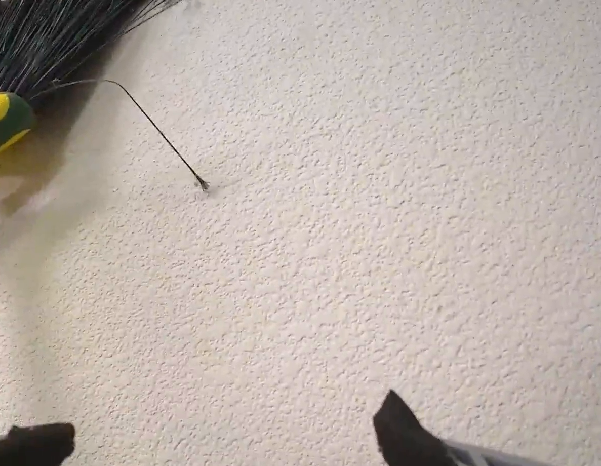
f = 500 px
> Which is farther away in this picture, the spot at pixel (366, 161) or the spot at pixel (445, 350)?
The spot at pixel (366, 161).
> distance from camera to the wall @ (224, 417)? No need to be exact. Don't use digits.
Two hundred fifty-one millimetres.
> For this image, determine the depth of the spot at pixel (439, 233). No need to be exact. Don't use digits.
Two hundred seventy-three millimetres.
> Checking: how far is the spot at pixel (201, 320) from my camera right now? No need to be exact. Don't use digits.
Two hundred seventy-nine millimetres.
> Tell me how far into the scene the spot at pixel (328, 168) sits, measured from the camera. No need to be exact. Don't use digits.
Three hundred five millimetres.
> i need the depth for the spot at pixel (46, 294)
No need to be exact. Don't use digits.
Three hundred ten millimetres.
